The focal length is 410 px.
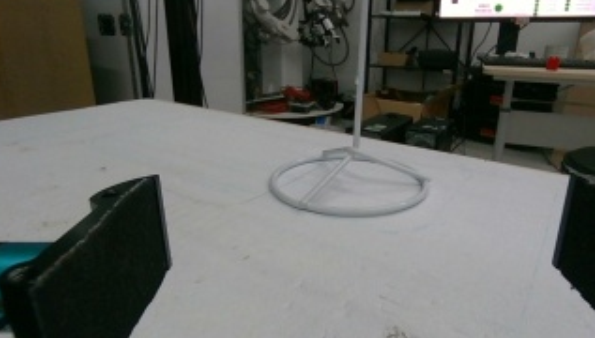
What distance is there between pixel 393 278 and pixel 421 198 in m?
0.111

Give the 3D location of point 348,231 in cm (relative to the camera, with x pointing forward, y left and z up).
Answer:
(27.8, -3.5, -4.3)

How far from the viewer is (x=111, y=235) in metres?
0.073

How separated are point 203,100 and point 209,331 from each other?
153.4cm

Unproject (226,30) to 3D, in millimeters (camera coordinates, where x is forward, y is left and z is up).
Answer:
(2675, 459, 893)

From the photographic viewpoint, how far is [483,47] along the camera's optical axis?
2.949 meters

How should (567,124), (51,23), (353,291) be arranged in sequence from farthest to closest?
(51,23)
(567,124)
(353,291)

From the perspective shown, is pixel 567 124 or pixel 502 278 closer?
pixel 502 278

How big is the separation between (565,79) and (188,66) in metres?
1.256

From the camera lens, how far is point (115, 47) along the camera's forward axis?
2.322 meters

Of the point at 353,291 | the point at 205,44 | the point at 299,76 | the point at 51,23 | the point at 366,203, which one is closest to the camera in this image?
the point at 353,291

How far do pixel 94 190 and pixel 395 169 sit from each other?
0.881ft

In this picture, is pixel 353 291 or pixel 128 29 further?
pixel 128 29

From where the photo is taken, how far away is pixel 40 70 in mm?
1855

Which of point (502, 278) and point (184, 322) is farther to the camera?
point (502, 278)

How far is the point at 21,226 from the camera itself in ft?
0.948

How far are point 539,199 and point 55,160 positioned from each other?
1.499 ft

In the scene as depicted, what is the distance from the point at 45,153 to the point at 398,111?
2.455 m

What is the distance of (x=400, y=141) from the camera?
5.944 feet

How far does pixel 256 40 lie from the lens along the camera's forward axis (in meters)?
3.268

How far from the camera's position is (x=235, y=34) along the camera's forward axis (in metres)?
2.744

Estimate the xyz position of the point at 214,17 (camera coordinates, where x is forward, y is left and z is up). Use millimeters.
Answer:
(2575, 511, 941)

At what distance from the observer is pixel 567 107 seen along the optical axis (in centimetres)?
214.1
